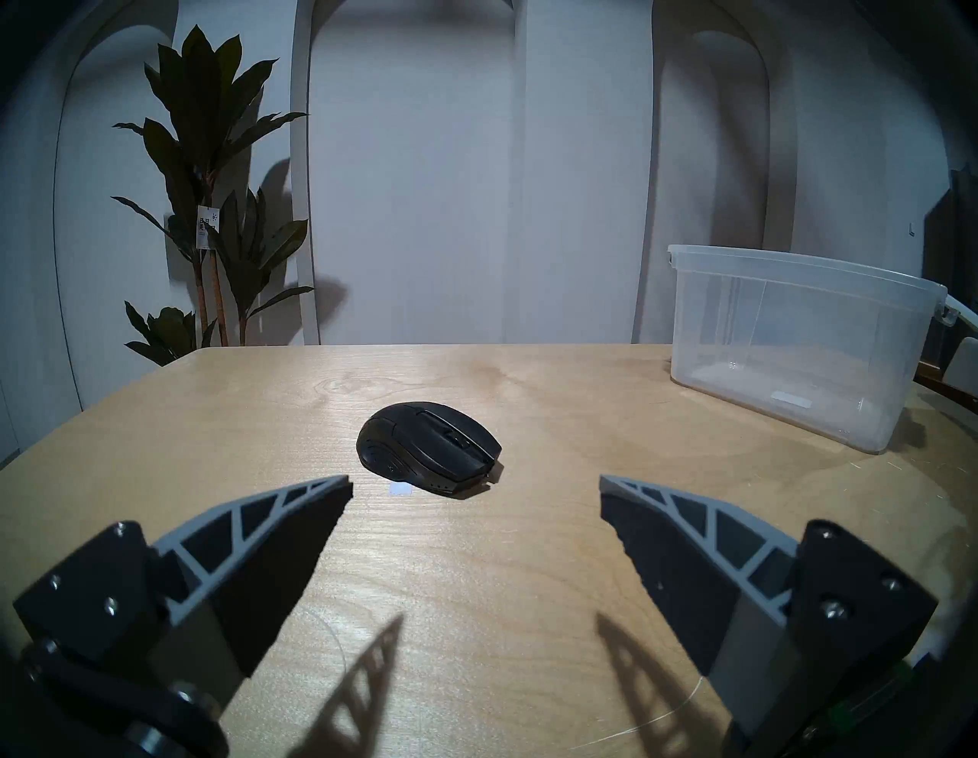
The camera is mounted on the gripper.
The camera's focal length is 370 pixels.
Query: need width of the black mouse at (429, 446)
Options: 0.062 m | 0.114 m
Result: 0.062 m
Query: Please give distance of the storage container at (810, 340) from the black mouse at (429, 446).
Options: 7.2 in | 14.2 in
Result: 14.2 in
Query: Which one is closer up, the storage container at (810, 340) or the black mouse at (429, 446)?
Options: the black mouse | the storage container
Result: the black mouse
